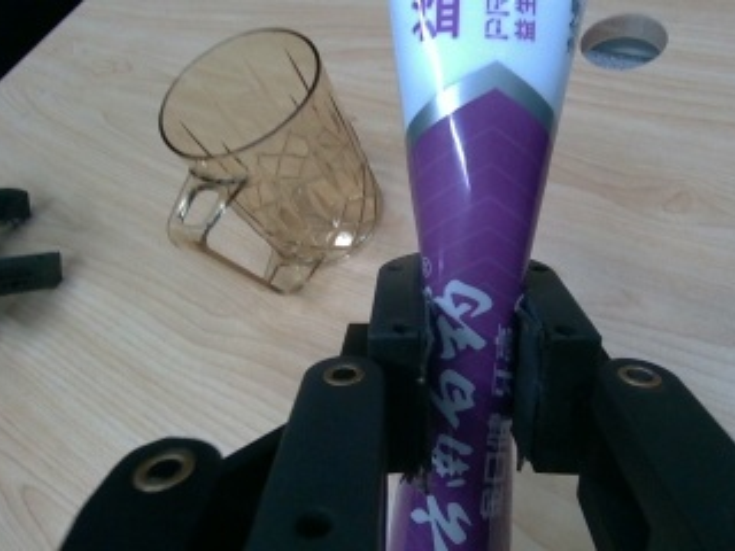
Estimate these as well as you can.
(1) what depth is the purple-and-white tube at x=476, y=173 at
[A] 7.6 centimeters
[B] 4.3 centimeters
Solution: A
(2) what depth is point x=687, y=212 at
[A] 9.3 centimeters
[B] 22.9 centimeters
[C] 14.6 centimeters
Solution: B
(3) what depth is point x=400, y=244 at
[A] 49.5 centimeters
[B] 27.7 centimeters
Solution: B
(4) what depth is point x=221, y=134 at
[A] 26.5 centimeters
[B] 89.8 centimeters
[C] 48.8 centimeters
[D] 14.4 centimeters
Solution: A
